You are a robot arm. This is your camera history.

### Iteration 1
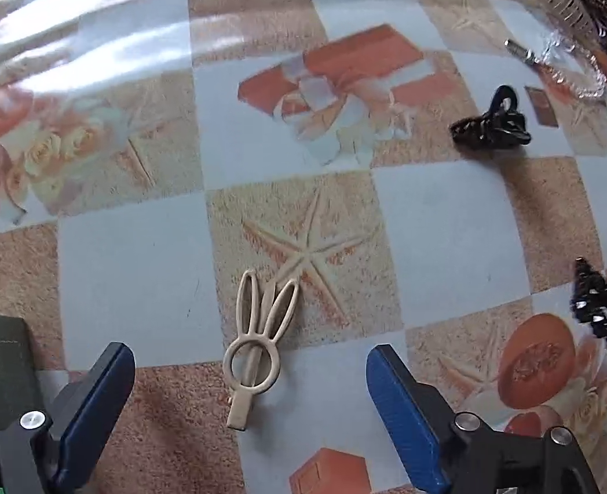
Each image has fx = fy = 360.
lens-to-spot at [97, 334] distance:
11.8cm

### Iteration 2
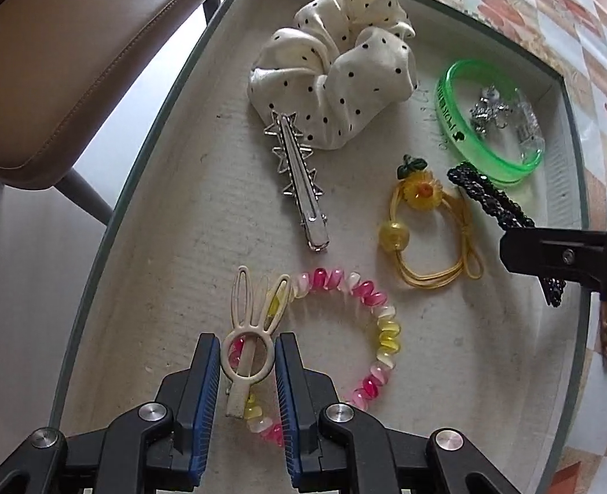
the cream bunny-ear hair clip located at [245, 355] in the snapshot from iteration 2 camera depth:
12.7cm
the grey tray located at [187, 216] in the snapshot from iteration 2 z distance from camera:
14.6cm

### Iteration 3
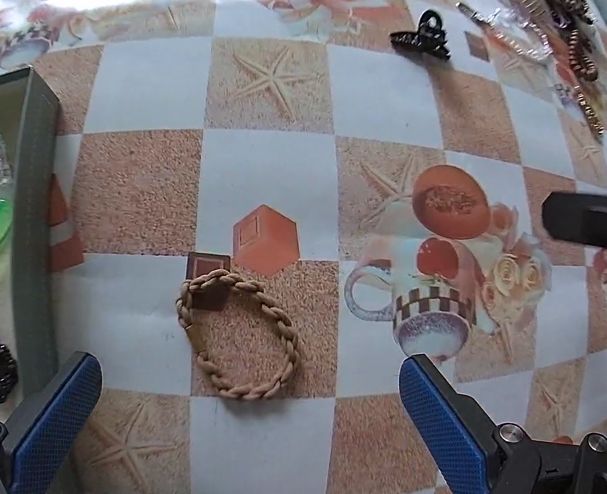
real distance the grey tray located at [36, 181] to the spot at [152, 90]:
7.8cm
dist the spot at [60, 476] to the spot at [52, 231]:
12.2cm
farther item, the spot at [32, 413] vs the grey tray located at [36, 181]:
the grey tray located at [36, 181]
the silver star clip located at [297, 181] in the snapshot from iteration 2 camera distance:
14.8cm
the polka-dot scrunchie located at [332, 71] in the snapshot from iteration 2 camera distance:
13.9cm
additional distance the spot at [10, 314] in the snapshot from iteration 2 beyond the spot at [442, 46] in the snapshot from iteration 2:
42.4cm
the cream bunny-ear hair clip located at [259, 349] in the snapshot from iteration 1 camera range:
12.3cm
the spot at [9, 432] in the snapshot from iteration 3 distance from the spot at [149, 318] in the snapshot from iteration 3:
9.7cm
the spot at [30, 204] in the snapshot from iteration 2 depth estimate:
67.6cm
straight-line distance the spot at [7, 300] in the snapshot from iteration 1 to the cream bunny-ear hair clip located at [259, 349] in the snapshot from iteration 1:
11.5cm
